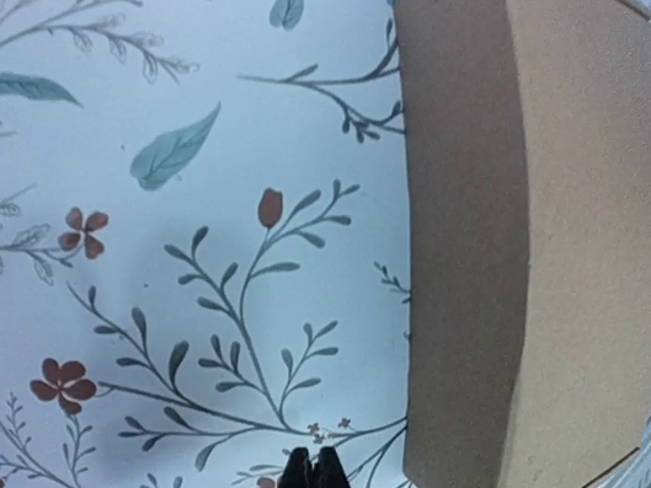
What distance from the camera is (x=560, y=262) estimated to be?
96 mm

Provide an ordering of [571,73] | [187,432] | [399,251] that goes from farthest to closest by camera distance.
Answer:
[399,251] → [187,432] → [571,73]

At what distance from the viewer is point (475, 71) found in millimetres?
101

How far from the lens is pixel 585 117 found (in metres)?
0.097

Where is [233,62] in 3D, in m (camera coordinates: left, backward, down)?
(0.027, -0.114, -0.054)

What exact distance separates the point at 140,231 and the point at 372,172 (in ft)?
0.238

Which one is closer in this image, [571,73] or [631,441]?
[571,73]

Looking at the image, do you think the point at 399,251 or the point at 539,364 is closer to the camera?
the point at 539,364

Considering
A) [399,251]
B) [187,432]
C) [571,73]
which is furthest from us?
[399,251]

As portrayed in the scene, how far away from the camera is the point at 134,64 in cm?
10.4

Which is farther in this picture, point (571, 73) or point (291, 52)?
point (291, 52)

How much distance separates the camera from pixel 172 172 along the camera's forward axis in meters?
0.111

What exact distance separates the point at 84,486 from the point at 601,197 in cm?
18.1

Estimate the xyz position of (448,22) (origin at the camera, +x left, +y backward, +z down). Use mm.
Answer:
(-36, -107, -64)

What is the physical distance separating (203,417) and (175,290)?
0.041 m

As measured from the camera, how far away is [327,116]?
4.95 inches

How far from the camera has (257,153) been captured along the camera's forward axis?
11.9cm

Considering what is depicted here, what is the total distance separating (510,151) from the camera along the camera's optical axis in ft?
0.308

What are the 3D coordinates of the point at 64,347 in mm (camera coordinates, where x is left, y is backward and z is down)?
(75, -102, 30)

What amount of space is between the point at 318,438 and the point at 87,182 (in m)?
0.108

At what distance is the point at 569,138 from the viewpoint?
0.095 meters

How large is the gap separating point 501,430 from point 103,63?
0.492 ft

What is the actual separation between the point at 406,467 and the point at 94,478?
0.366 ft
